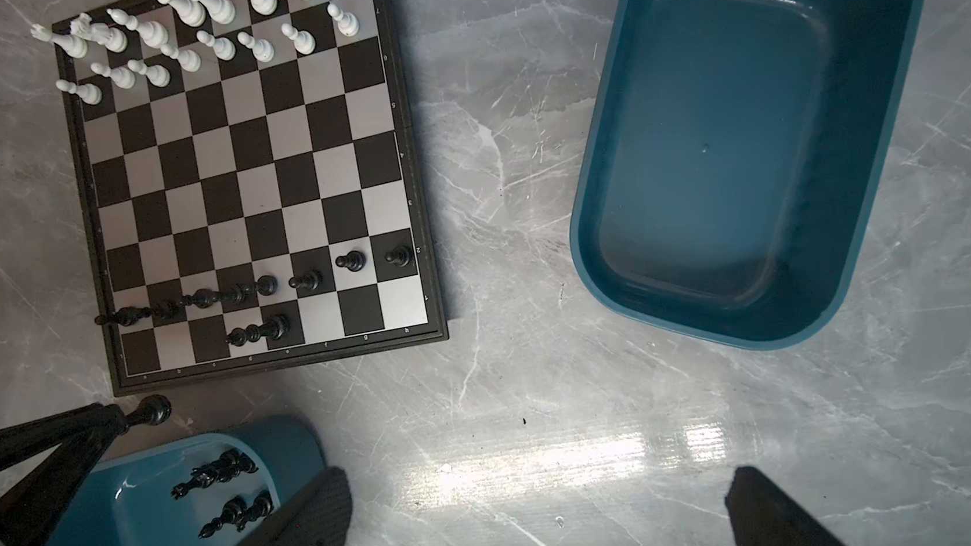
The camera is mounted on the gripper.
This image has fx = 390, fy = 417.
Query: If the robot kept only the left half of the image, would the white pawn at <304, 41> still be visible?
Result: Yes
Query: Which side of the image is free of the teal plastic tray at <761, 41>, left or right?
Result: Left
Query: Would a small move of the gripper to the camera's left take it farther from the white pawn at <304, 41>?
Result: No
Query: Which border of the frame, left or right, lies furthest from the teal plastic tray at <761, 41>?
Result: Left
